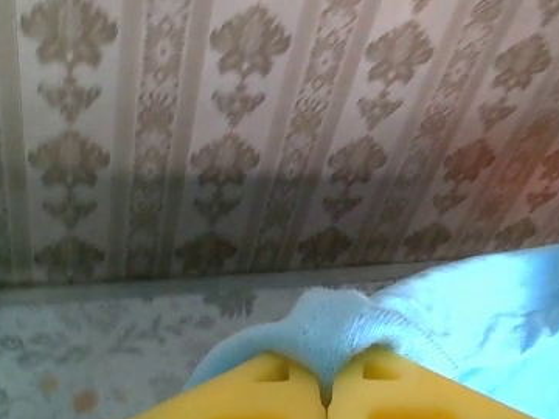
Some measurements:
* **nearer item, the spot at column 387, row 56 vs the spot at column 337, row 363:** the spot at column 337, row 363
* **the spot at column 374, row 269 minus the spot at column 104, row 87 depth:** 26.5 cm
* **the spot at column 137, row 306 z distance from camera:** 64.8 cm
* **the spot at column 109, row 11 distance from viewpoint:** 45.1 cm
* **depth of the spot at column 211, row 168:** 59.5 cm
* **the spot at column 337, row 363 distance from the spot at column 211, row 168:** 52.1 cm
* **spatial distance the spot at column 109, row 11 to the spot at column 137, row 306:** 31.8 cm
